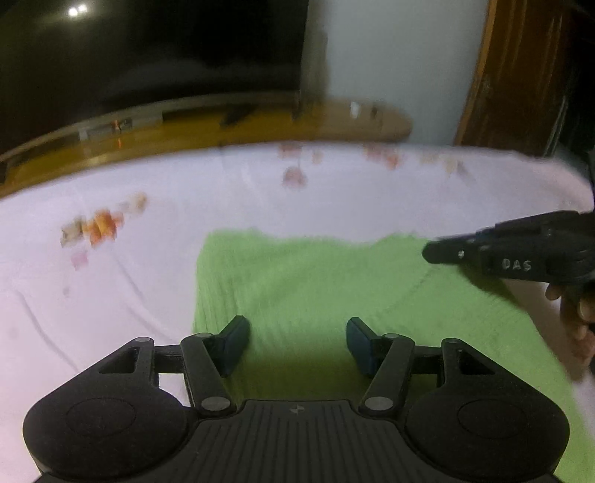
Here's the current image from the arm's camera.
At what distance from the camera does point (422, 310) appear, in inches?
6.7 in
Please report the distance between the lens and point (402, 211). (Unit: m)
0.294 m
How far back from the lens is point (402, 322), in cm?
16.1 cm
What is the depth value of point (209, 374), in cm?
7.4 cm
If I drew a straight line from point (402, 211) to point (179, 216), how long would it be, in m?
0.230 m
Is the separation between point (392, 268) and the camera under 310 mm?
Yes
